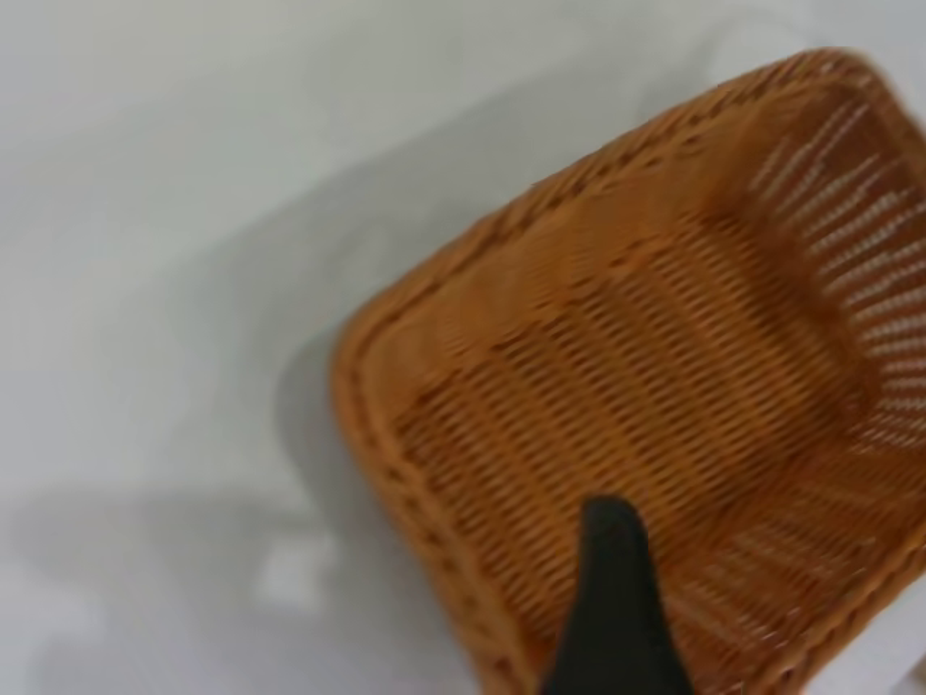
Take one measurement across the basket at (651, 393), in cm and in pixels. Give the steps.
True span ≈ 21.0 cm
Edge pixels: (567, 168), (837, 652)
Span in pixels = √((837 - 567)² + (652 - 168)²) = 554 px
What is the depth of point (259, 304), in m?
0.385
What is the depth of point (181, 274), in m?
0.377
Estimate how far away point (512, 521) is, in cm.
38.5
